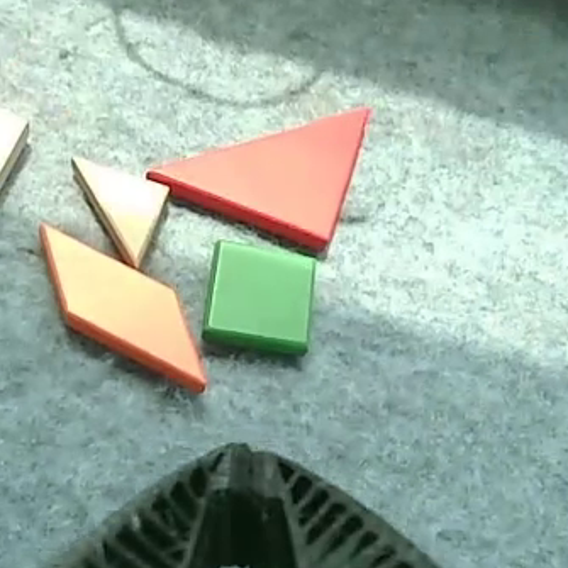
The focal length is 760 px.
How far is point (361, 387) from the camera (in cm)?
26.2
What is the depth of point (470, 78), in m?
0.34
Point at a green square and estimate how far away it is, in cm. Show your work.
Position in the image: (260, 299)
Edges: (208, 291), (310, 306)
Apparent size = √((310 - 208)² + (306 - 291)²) = 103 px
Real size ≈ 3.5 cm
Depth = focal length × real size / apparent size = 760 × 3.5 / 103 = 25.8 cm
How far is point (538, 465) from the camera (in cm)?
26.9
